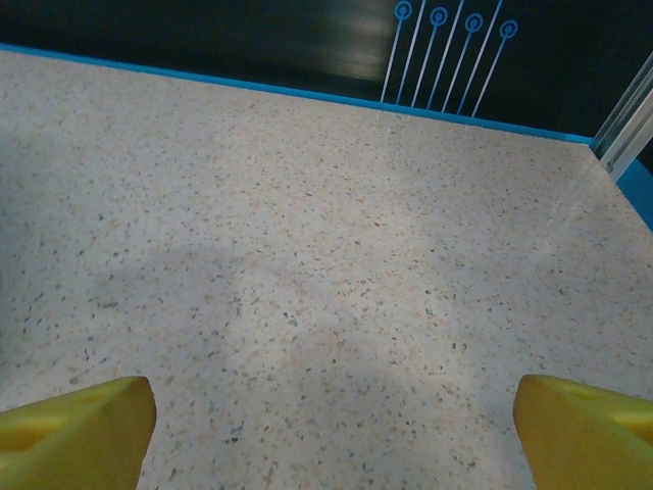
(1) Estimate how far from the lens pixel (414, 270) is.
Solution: 10.7 in.
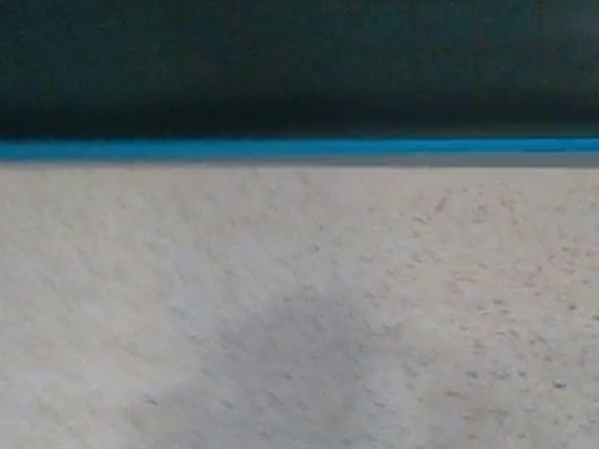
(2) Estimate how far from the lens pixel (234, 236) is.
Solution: 20.2 in.
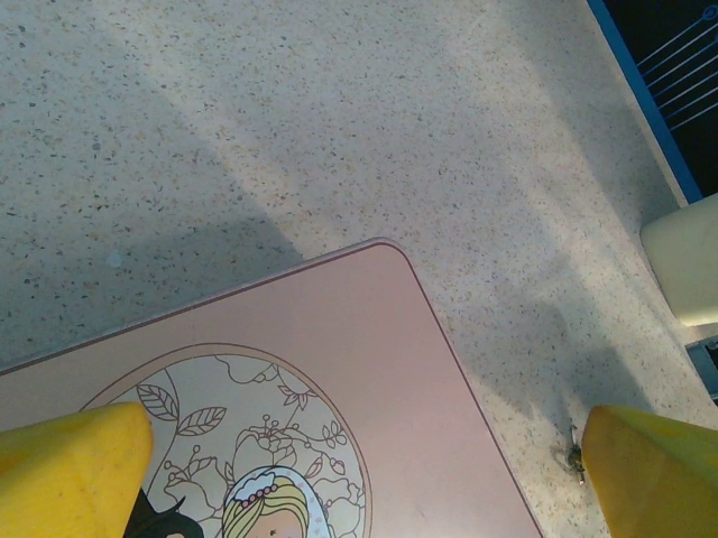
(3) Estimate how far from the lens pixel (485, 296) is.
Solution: 13.7 in.
